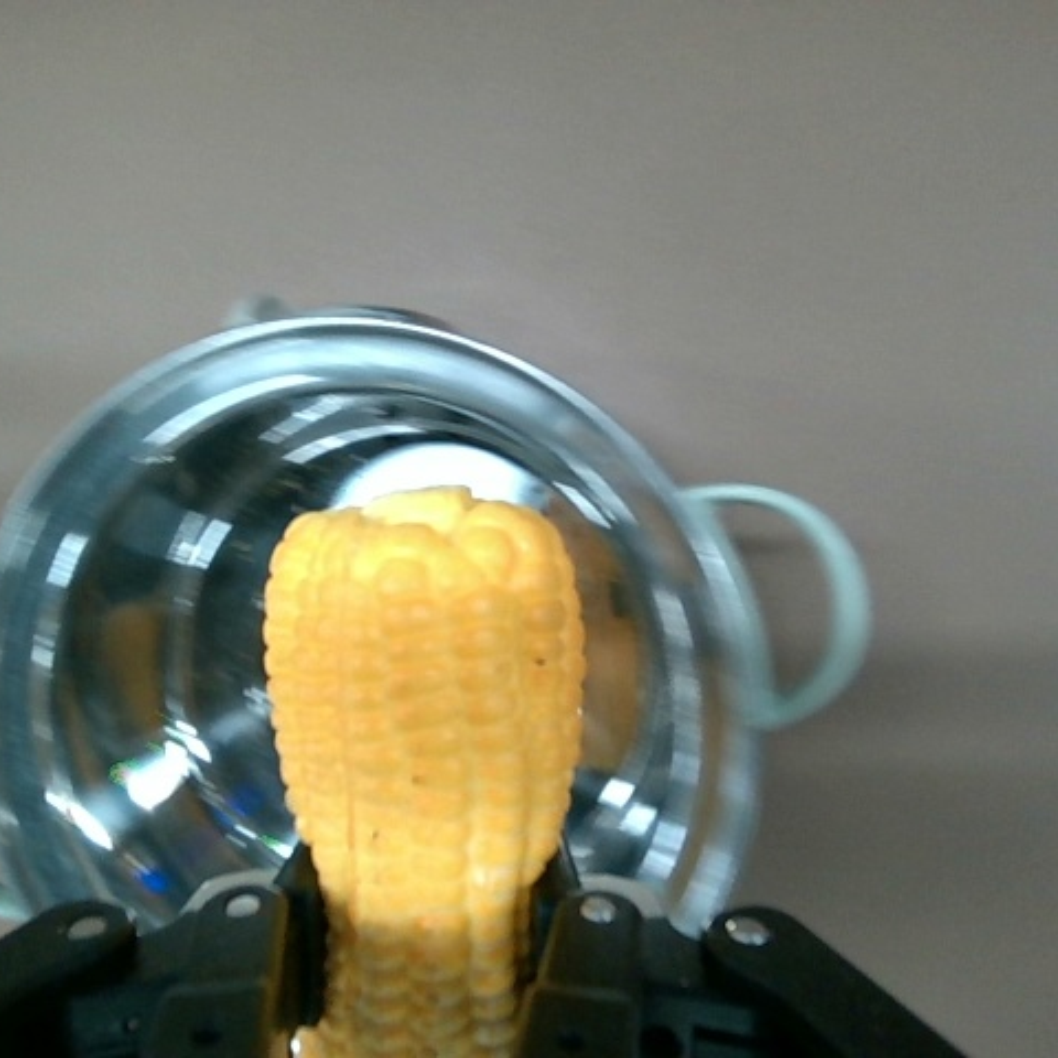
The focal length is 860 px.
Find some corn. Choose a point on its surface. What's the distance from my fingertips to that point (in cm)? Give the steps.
Where the fingertips would meet: at (445, 843), depth ≈ 16.4 cm
Corn: at (424, 633), depth ≈ 11.5 cm
Forward = object depth - fingertip depth = 11.5 - 16.4 = -4.9 cm
Right of the fingertips ≈ 0.0 cm
Down from the fingertips ≈ -4.6 cm
Straight-line distance = sqrt(forward^2 + right^2 + down^2) = sqrt((-4.9)^2 + 0.0^2 + (-4.6)^2) = 6.7 cm
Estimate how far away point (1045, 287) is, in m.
0.34
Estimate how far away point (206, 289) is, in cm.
38.6
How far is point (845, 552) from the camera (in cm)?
35.4
